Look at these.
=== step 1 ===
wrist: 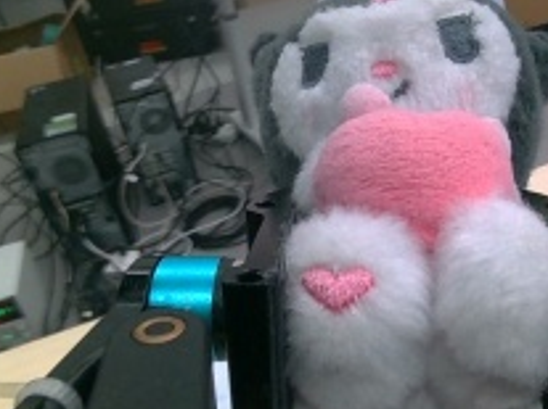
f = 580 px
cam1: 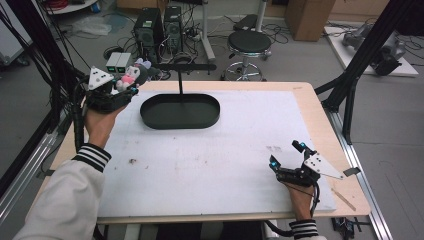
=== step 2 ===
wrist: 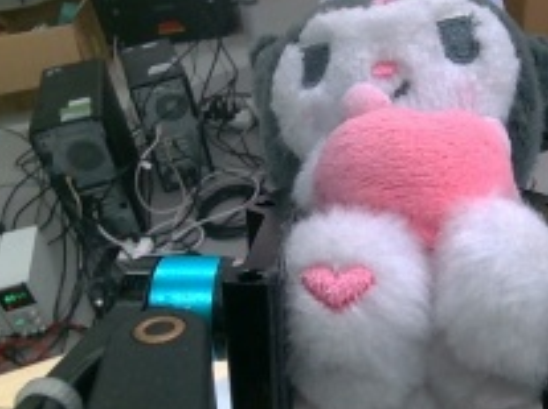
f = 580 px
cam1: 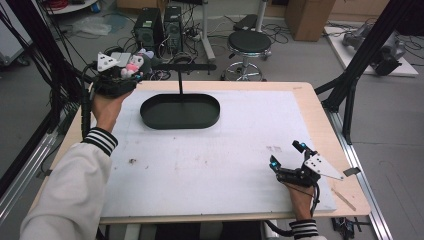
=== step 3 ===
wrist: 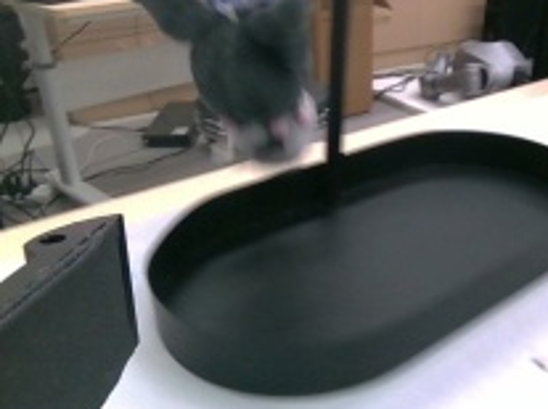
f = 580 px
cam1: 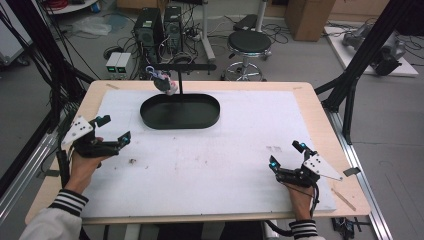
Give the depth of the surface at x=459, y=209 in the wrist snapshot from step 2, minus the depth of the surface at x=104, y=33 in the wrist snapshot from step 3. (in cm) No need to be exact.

-215 centimetres.

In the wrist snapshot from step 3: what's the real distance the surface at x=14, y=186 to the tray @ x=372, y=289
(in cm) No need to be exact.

Around 187 centimetres.

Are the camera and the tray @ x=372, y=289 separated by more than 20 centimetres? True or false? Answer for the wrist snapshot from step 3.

True.

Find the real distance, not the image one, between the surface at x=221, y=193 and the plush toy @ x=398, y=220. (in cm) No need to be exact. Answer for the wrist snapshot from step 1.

Around 165 centimetres.

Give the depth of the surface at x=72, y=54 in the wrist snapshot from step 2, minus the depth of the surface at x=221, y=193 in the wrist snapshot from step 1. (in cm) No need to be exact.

46 centimetres.

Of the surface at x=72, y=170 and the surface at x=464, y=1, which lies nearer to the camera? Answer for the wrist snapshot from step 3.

The surface at x=72, y=170.

